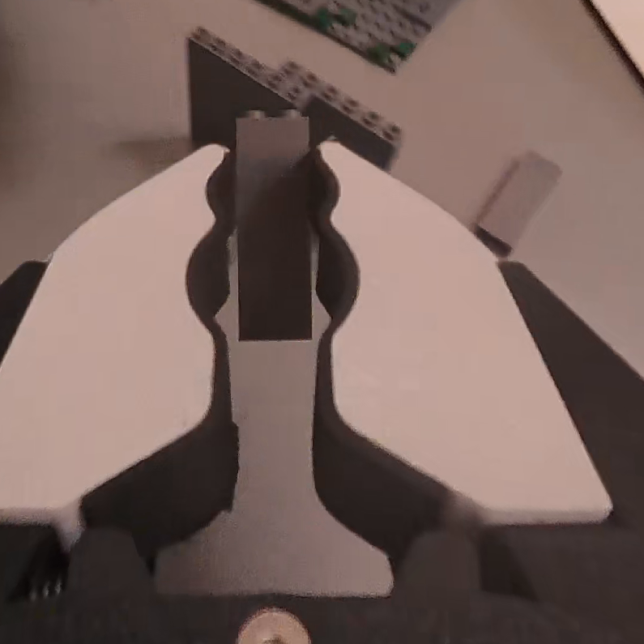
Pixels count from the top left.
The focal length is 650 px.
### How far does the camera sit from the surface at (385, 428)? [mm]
76

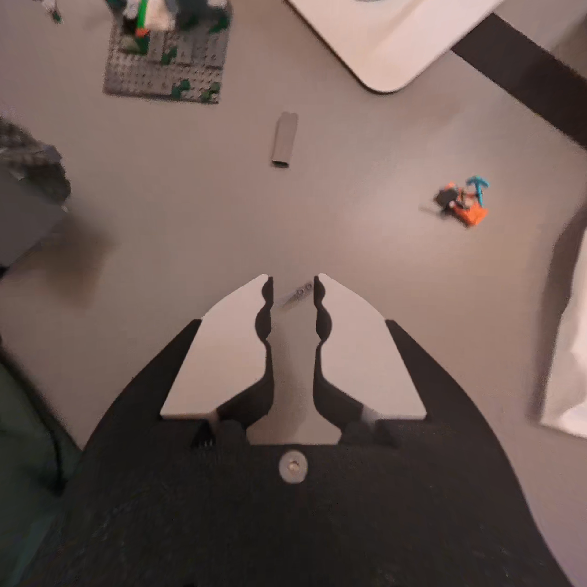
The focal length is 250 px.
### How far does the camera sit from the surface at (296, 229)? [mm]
250

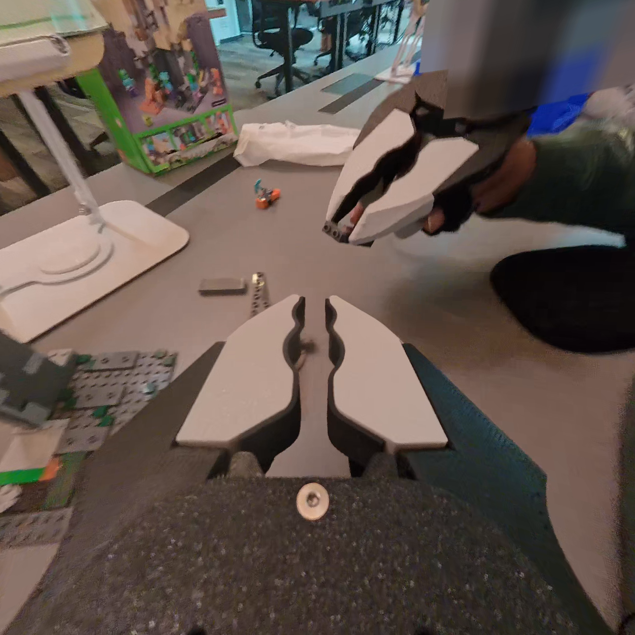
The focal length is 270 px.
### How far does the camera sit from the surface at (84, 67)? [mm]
259

